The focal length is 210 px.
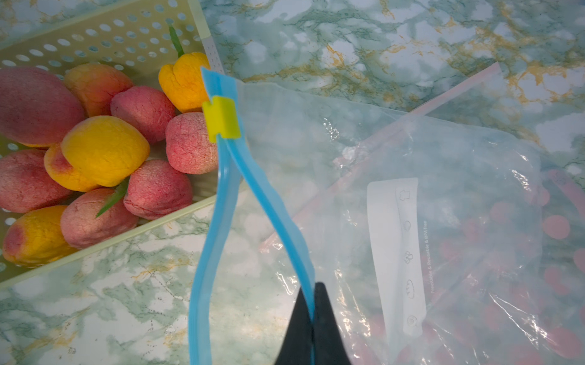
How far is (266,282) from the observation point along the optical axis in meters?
0.27

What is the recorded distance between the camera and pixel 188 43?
0.28 meters

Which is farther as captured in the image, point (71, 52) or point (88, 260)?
point (88, 260)

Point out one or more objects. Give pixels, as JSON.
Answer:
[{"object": "clear zip-top bag", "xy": [464, 187]}]

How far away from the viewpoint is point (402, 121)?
0.28m

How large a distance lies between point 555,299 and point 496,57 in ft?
1.03

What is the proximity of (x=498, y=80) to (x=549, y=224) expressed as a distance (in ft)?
0.64

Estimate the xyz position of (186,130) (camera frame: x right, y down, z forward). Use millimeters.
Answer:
(-111, -52, 229)

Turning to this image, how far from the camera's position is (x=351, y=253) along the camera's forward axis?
27.0 cm

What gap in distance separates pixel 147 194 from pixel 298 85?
0.720 ft

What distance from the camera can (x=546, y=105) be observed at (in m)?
0.28

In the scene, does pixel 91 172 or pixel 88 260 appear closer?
pixel 91 172

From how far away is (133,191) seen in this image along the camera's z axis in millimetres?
228

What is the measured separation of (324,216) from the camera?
0.904 feet

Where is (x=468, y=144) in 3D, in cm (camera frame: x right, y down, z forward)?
(24.1, -4.8, 27.5)

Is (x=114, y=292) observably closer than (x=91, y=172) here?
No

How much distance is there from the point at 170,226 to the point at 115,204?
0.06 m

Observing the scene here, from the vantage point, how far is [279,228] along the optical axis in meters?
0.09
